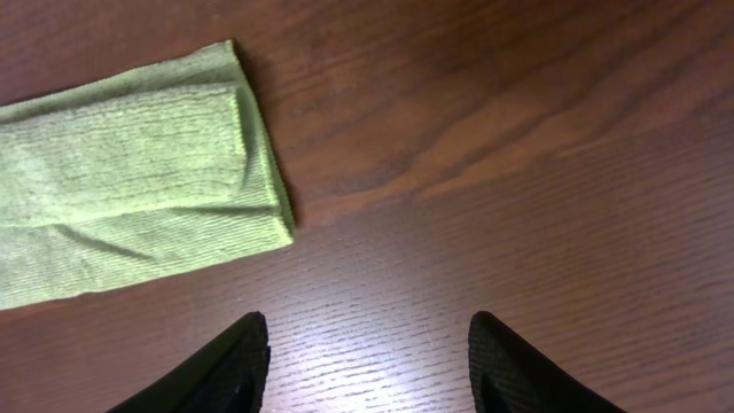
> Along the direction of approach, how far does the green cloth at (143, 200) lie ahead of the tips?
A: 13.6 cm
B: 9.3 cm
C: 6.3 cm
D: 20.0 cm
A
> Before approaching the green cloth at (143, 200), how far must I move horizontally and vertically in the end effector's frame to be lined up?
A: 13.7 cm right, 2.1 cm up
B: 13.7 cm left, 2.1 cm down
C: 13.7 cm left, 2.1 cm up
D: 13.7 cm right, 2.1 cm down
B
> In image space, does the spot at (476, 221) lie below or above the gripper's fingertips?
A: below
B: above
B
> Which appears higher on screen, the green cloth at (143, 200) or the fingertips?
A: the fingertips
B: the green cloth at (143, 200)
B
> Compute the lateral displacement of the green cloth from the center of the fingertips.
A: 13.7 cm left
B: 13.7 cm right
A
